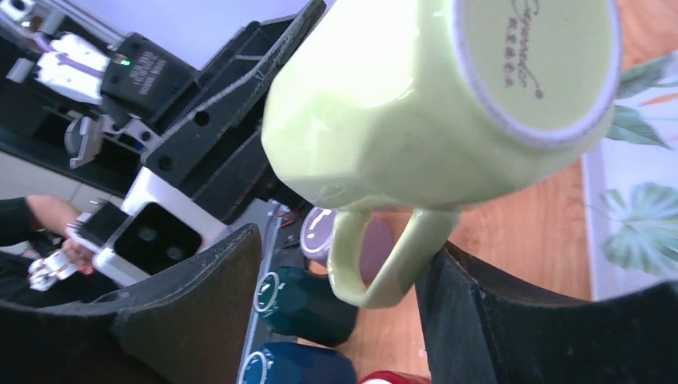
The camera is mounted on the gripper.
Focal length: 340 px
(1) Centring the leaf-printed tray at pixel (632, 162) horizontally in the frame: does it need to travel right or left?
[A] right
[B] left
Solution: [B] left
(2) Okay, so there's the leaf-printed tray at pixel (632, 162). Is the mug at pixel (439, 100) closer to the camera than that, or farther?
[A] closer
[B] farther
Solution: [A] closer
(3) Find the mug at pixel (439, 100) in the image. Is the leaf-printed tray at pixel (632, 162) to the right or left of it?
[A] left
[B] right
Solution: [B] right
